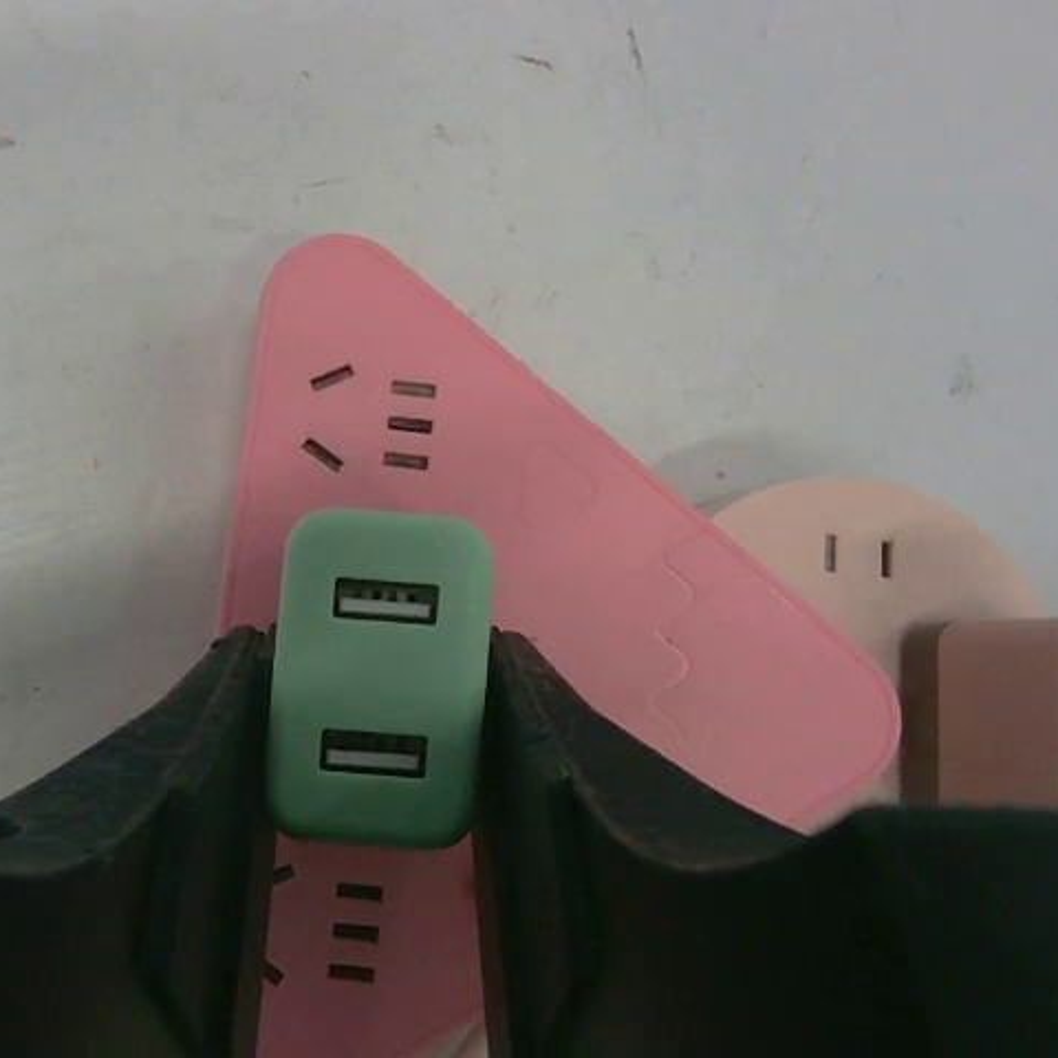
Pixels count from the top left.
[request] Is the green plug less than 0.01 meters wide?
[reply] no
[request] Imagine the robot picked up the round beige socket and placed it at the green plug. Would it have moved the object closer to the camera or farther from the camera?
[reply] closer
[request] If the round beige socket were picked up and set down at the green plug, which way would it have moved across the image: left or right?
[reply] left
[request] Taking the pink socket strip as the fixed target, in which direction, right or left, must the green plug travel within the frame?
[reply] right
